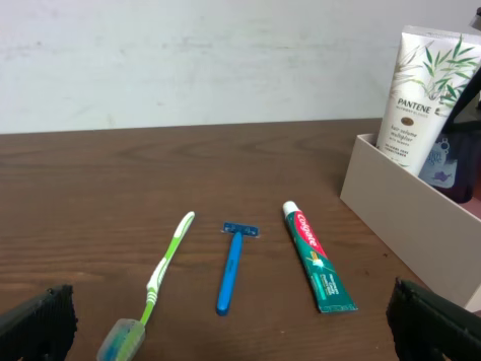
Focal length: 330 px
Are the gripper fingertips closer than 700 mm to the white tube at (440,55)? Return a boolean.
True

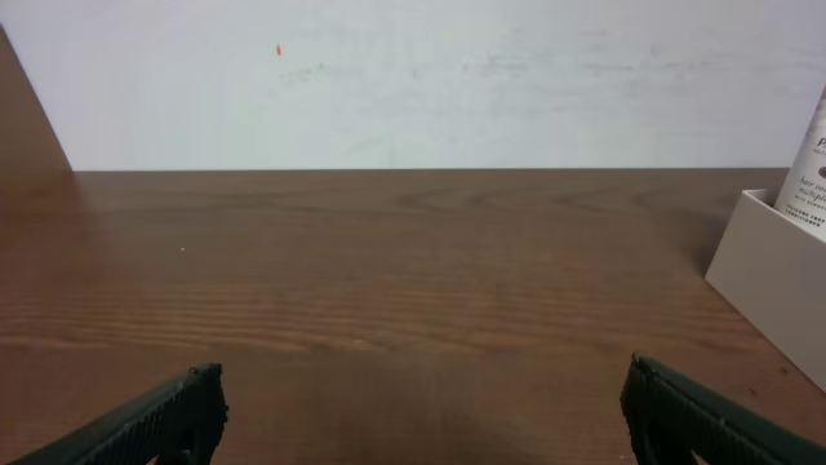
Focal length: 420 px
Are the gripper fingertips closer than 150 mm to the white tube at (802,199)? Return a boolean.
False

